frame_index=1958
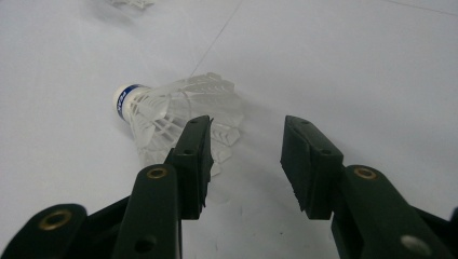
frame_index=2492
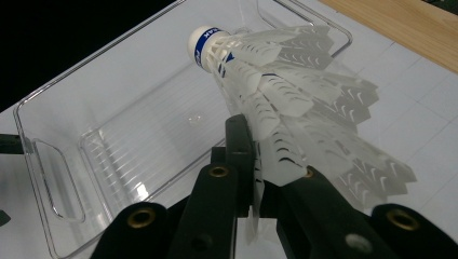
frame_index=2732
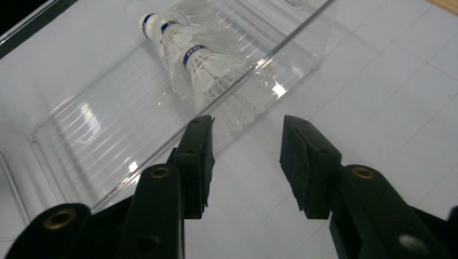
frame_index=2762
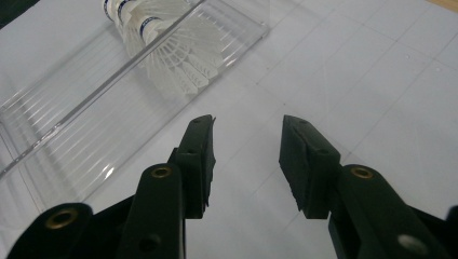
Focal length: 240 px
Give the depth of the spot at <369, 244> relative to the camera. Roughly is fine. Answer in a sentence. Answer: The range from the camera to the spot at <369, 244> is 51 mm.
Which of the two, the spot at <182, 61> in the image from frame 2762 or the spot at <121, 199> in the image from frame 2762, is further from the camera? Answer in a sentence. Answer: Comparing how far the spot at <182, 61> in the image from frame 2762 and the spot at <121, 199> in the image from frame 2762 are from the camera, the farther is the spot at <182, 61> in the image from frame 2762.
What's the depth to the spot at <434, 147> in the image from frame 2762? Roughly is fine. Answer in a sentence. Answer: The range from the camera to the spot at <434, 147> in the image from frame 2762 is 159 mm.
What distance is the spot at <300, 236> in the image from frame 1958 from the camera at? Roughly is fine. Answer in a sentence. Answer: The scene depth at the spot at <300, 236> in the image from frame 1958 is 121 mm.
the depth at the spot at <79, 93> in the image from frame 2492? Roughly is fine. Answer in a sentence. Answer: In camera coordinates, the spot at <79, 93> in the image from frame 2492 has a depth of 315 mm.
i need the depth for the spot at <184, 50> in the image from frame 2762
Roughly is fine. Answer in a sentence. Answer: The image puts the spot at <184, 50> in the image from frame 2762 at a depth of 224 mm.
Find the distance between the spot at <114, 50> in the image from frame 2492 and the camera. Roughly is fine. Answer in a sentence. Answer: The spot at <114, 50> in the image from frame 2492 lies at roughly 340 mm from the camera.
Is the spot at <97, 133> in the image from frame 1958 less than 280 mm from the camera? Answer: yes
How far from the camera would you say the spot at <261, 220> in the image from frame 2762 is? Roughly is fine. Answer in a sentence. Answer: The z-distance from the camera to the spot at <261, 220> in the image from frame 2762 is 161 mm.
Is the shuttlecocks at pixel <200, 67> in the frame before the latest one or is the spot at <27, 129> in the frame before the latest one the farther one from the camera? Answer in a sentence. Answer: From the camera's viewpoint, the farther of the shuttlecocks at pixel <200, 67> in the frame before the latest one and the spot at <27, 129> in the frame before the latest one is the spot at <27, 129> in the frame before the latest one.
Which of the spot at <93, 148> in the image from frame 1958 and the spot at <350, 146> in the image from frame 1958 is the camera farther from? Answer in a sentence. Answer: Ranking the spot at <93, 148> in the image from frame 1958 and the spot at <350, 146> in the image from frame 1958 by depth, the farther comes out as the spot at <93, 148> in the image from frame 1958.
